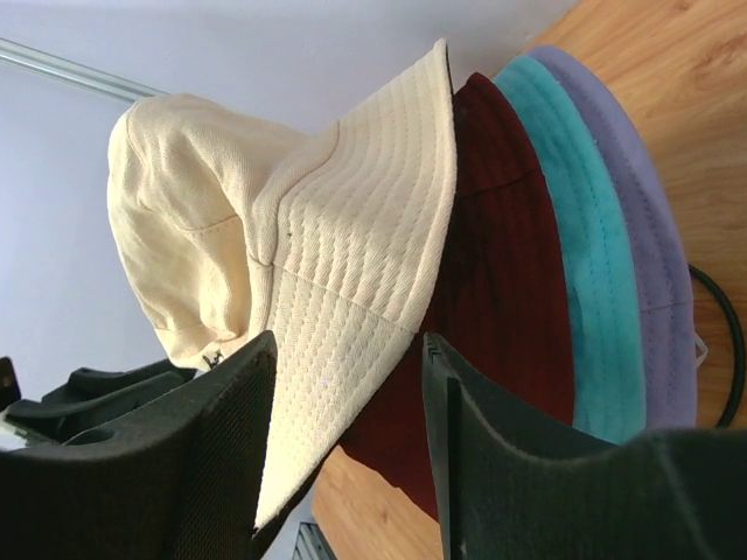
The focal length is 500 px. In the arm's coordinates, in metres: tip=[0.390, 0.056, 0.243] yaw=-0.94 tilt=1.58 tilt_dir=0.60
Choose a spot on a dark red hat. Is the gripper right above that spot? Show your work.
Dark red hat: at (497, 312)
Where the gripper would land: (379, 349)
Error right in the picture ≈ 0.004 m
Error up in the picture ≈ 0.027 m
Picture right, in the arm's axes = (cos(yaw), sin(yaw)) = (cos(-0.94), sin(-0.94)) = (0.590, -0.808)
Picture up, in the arm's axes = (-sin(yaw), cos(yaw)) = (0.808, 0.590)
Move = error right · picture right + error up · picture up = 0.004 · (0.590, -0.808) + 0.027 · (0.808, 0.590) = (0.024, 0.013) m
Goal = tip + move = (0.390, 0.056) + (0.024, 0.013) = (0.414, 0.069) m
Distance to move = √(0.024² + 0.013²) = 0.027 m
Lined up (within 0.02 m)? 0.027 ≥ 0.02, so no
